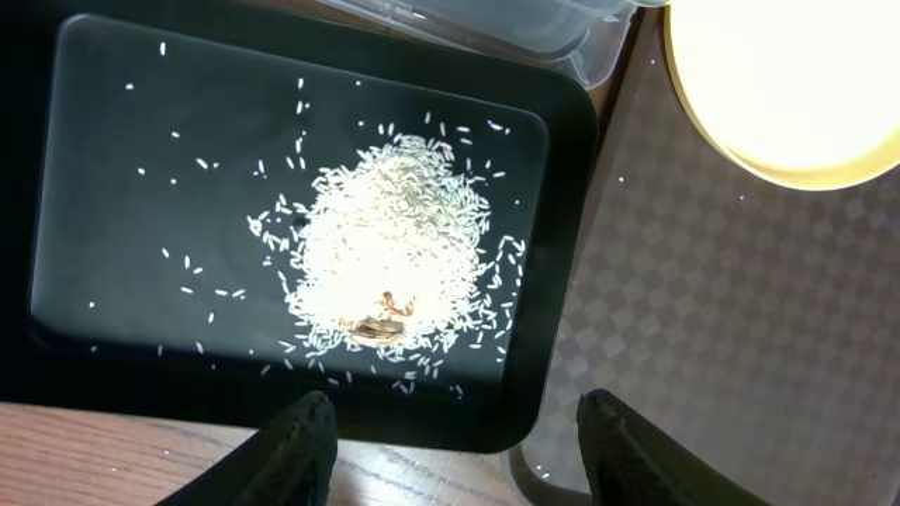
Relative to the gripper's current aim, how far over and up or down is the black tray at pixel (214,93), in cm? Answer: 11.8 centimeters to the left, 4.5 centimeters up
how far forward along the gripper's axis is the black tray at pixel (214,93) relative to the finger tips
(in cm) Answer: 16.4 centimeters
